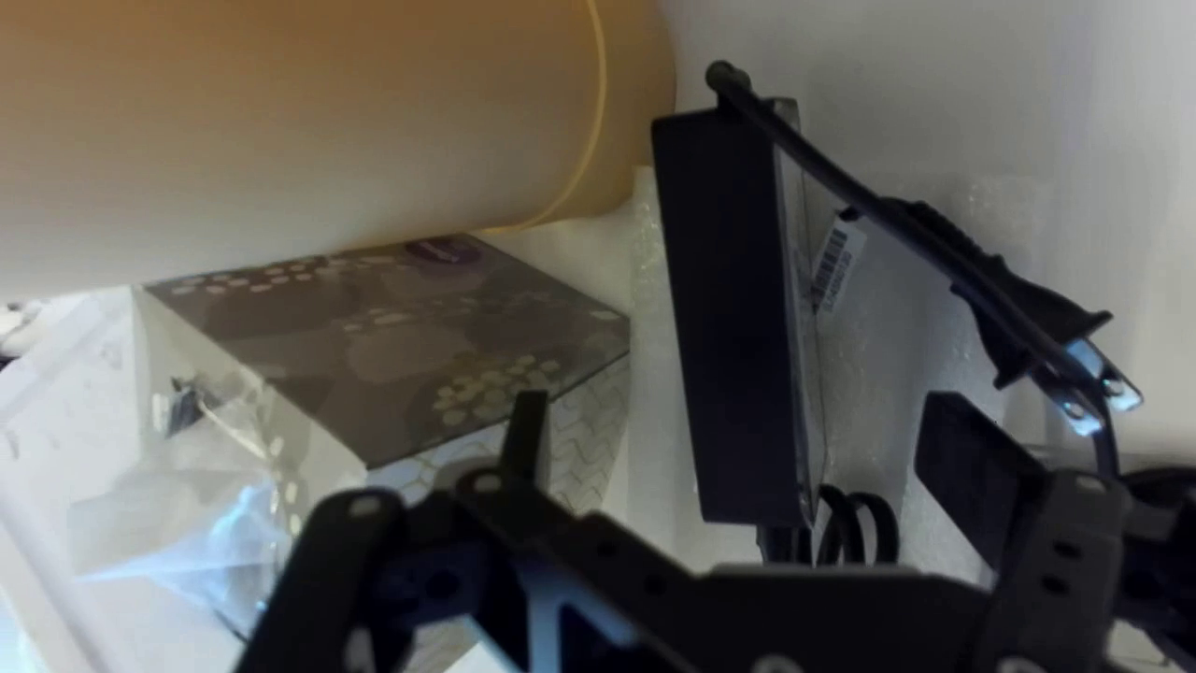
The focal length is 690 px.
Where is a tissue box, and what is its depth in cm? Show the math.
Location: (379, 344)
Edges: (141, 401), (626, 366)
Size in the image = sqrt((626 - 141)^2 + (401 - 366)^2) = 486 px
Actual size ≈ 15.4 cm
Distance = focal length * actual size / size in the image = 690 * 15.4 / 486 = 21.9 cm
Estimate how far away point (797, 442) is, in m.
0.162
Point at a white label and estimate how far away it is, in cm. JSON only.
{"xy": [845, 241], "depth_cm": 20.6}
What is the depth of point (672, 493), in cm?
23.3
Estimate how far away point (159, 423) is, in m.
0.211
